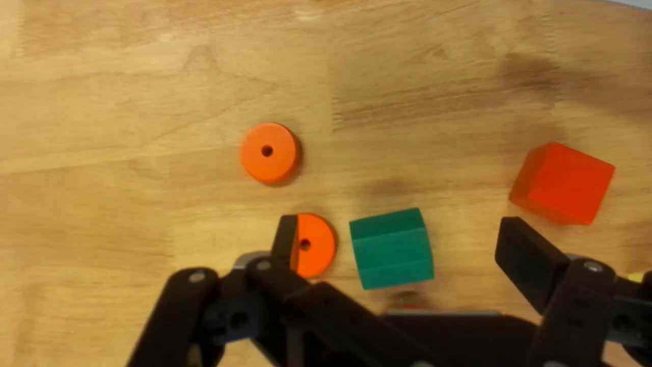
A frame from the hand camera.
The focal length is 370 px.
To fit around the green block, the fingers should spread 3.8 cm.
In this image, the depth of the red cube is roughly 18.6 cm.
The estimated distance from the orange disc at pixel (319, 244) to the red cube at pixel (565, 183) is 13.1 cm.
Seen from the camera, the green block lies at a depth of 18.6 cm.
